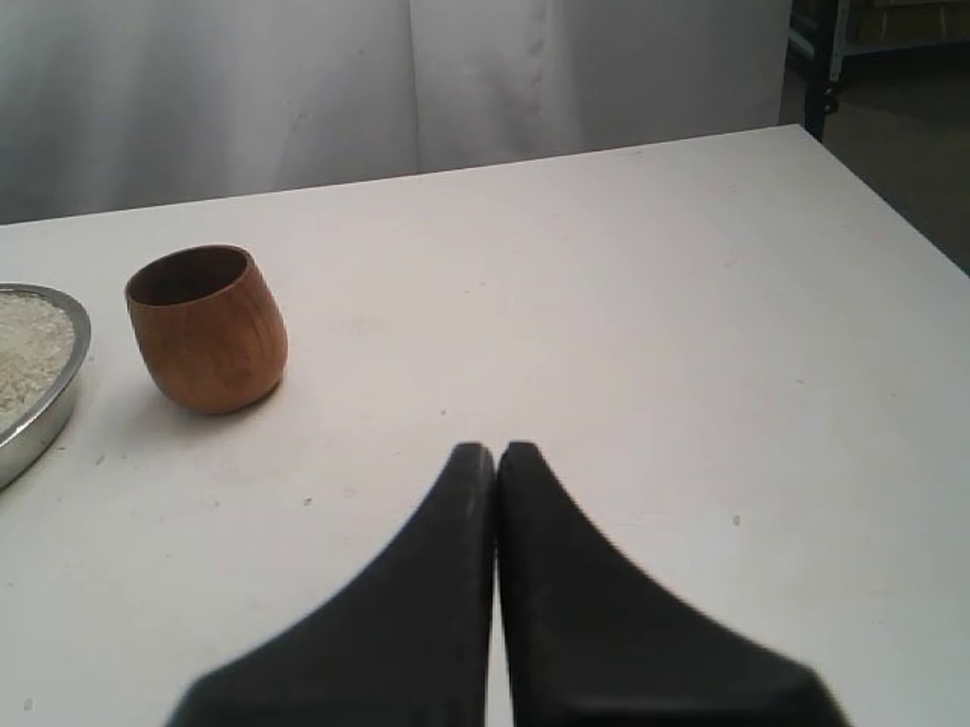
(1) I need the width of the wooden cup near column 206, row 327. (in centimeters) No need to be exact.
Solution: Roughly 7 cm
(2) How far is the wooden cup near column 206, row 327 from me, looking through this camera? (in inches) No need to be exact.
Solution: Roughly 15 in
